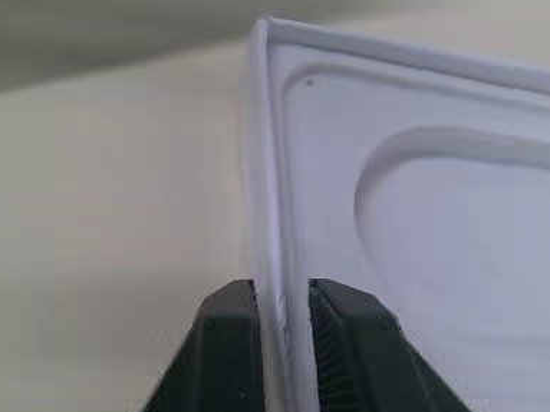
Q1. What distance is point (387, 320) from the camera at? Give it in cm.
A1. It's roughly 7.6 cm from the lens.

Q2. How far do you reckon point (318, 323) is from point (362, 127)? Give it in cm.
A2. Roughly 6.1 cm.

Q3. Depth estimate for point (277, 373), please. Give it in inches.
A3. Looks like 3.6 in.

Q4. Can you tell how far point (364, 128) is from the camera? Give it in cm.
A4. 13.0 cm, roughly.

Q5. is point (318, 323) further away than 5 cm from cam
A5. Yes.

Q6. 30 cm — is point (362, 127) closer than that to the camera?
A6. Yes.

